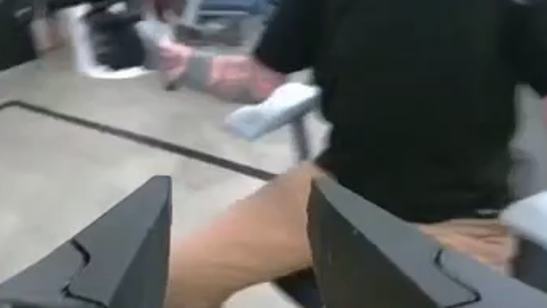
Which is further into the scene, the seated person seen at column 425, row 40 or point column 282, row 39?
point column 282, row 39
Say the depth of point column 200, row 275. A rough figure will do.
I'd estimate 91 cm.
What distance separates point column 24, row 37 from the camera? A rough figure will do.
It's about 355 cm away.
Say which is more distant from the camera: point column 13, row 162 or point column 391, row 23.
I'd go with point column 13, row 162.
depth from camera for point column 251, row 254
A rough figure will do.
The camera is 93 cm from point column 251, row 254.
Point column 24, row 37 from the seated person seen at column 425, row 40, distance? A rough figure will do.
351 cm or so.
